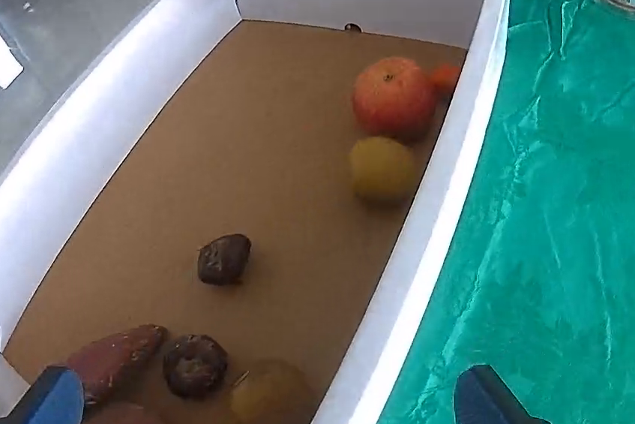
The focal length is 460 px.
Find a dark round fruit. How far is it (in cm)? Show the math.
Pixel: (226, 257)
Edges: (196, 260), (249, 260)
Size in pixels = 249 − 196 = 53 px
Real size ≈ 3.5 cm
Distance from the camera = focal length × real size / size in pixels = 460 × 3.5 / 53 = 30.4 cm
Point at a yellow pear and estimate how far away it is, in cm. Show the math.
Pixel: (378, 169)
Edges: (383, 136), (383, 207)
Size in pixels = 207 − 136 = 71 px
Real size ≈ 4.6 cm
Distance from the camera = focal length × real size / size in pixels = 460 × 4.6 / 71 = 29.8 cm
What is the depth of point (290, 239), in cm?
31.6
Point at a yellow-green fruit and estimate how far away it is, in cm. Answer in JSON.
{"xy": [271, 397], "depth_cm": 23.5}
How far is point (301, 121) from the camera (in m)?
0.369
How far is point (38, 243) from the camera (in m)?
0.351
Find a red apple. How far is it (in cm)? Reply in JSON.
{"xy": [391, 94], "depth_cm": 29.5}
